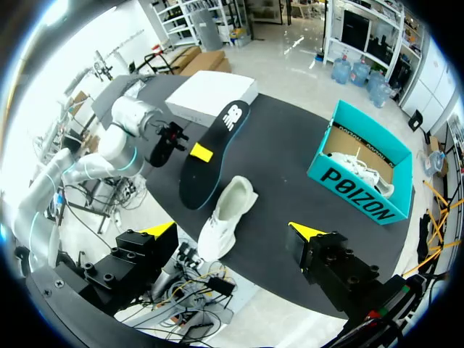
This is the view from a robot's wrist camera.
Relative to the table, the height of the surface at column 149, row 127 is 305mm.
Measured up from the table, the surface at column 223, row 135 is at 265mm.
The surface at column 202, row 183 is 236mm above the table.
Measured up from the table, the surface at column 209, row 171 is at 244mm.
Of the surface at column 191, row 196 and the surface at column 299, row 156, the surface at column 191, row 196 is higher.
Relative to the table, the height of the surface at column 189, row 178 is 239mm.
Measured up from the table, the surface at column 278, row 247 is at 0mm.
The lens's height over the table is 514mm.
